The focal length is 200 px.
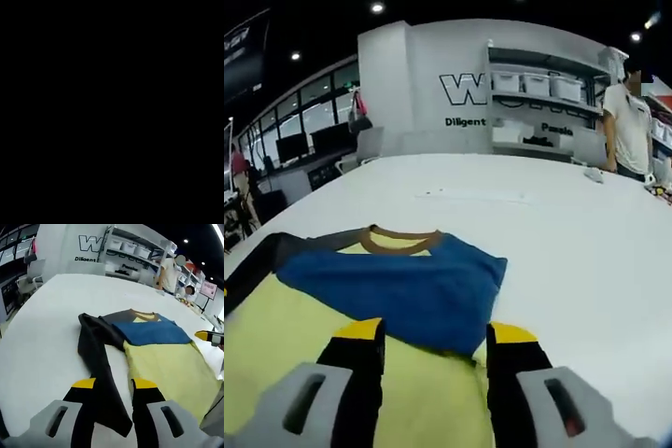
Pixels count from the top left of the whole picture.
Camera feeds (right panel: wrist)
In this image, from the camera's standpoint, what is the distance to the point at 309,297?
0.193 metres

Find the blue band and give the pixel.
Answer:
(411, 290)

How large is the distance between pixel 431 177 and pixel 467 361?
0.538 meters

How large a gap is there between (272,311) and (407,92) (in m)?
2.536

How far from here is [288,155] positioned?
6.144 feet

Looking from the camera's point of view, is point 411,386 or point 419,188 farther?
point 419,188

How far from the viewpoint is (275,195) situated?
5.469 feet

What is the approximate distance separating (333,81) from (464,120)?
257.9 cm

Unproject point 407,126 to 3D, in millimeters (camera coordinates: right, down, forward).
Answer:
(-485, -1231, 2220)

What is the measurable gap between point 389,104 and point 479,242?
2478mm

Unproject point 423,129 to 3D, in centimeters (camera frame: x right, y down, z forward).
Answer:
(-30.8, -126.8, 240.1)

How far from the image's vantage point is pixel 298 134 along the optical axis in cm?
197.1

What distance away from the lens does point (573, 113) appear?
1.950m

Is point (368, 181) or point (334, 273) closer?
point (334, 273)

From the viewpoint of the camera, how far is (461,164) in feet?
2.450

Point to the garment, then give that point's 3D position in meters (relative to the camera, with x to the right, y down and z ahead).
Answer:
[290,336], at (-0.173, 0.124, 0.139)

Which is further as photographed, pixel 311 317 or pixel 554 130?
pixel 554 130

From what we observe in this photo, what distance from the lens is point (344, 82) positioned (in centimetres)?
244.5

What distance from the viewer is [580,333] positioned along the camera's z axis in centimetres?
14.7

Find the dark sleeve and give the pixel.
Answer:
[252,266]

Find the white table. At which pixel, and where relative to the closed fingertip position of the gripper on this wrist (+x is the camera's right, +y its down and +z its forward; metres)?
[570, 233], offset (0.219, -0.047, 0.182)
